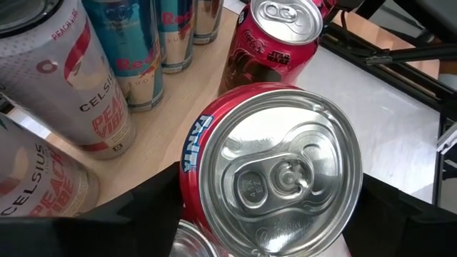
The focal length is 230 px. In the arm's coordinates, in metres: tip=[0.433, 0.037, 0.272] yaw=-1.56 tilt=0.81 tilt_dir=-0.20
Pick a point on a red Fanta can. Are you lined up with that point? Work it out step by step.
Red Fanta can: pixel (282, 179)
Going straight down, the gripper lands at: (251, 170)
Offset right in the picture ≈ -0.001 m
Offset up in the picture ≈ -0.013 m
Picture right, in the arm's axes = (cos(yaw), sin(yaw)) = (cos(-1.56), sin(-1.56)) = (0.011, -1.000)
Picture up, in the arm's axes = (-sin(yaw), cos(yaw)) = (1.000, 0.011)
Move = offset right × picture right + offset up × picture up = -0.001 × (0.011, -1.000) + (-0.013) × (1.000, 0.011) = (-0.013, 0.001) m
New position = tip + move = (0.433, 0.037) + (-0.013, 0.001) = (0.420, 0.038) m
Distance to move = √((-0.013)² + 0.001²) = 0.013 m
Lined up (within 0.02 m)? 0.013 < 0.02, so yes
